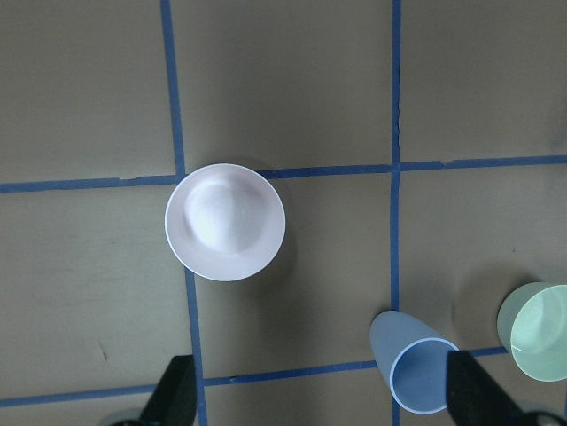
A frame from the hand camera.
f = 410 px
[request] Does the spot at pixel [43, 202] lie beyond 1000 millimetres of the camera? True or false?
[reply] false
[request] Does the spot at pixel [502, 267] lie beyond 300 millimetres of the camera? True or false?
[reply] true
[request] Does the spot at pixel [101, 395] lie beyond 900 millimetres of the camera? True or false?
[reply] false
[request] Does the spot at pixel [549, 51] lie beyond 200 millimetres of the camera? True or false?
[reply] true
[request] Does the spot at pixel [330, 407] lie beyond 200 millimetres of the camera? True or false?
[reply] true
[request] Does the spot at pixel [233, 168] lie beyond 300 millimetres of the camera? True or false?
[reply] true
